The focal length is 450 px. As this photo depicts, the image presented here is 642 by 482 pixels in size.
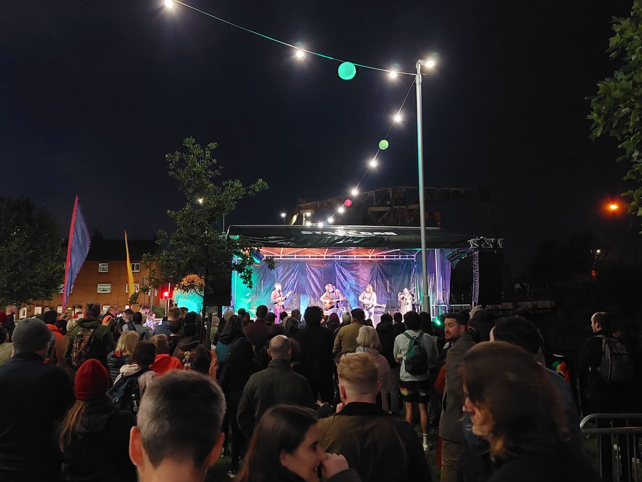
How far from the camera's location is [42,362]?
3475 mm

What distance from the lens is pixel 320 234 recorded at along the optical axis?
18.0 meters

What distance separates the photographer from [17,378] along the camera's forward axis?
10.2ft

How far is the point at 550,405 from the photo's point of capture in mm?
1511

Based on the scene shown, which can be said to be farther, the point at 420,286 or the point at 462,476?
the point at 420,286

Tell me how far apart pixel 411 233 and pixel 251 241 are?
699 centimetres

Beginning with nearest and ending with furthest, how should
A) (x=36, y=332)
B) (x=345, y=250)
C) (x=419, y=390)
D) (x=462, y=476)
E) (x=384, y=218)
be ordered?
(x=462, y=476) → (x=36, y=332) → (x=419, y=390) → (x=345, y=250) → (x=384, y=218)

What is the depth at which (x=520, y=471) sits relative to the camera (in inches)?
54.0

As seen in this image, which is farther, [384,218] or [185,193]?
[384,218]

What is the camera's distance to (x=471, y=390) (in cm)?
166

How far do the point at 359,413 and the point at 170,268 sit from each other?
898 centimetres

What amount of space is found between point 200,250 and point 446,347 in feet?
22.3

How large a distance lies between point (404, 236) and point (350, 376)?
16.4 meters

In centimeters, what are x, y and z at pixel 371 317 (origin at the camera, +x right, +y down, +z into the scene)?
(239, 359, 2121)

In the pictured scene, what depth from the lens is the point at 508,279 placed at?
19.7m

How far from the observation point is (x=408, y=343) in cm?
621

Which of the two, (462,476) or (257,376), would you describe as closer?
(462,476)

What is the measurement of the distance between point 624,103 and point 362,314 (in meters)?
4.45

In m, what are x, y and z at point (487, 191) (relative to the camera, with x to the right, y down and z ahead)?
(9.29, -2.77, 25.13)

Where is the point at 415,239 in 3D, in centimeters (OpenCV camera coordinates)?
(389, -8, 1854)

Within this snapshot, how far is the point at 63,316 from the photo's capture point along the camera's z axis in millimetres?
9511

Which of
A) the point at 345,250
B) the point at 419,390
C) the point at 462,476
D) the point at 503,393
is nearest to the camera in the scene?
the point at 503,393

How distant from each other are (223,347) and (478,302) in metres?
12.1
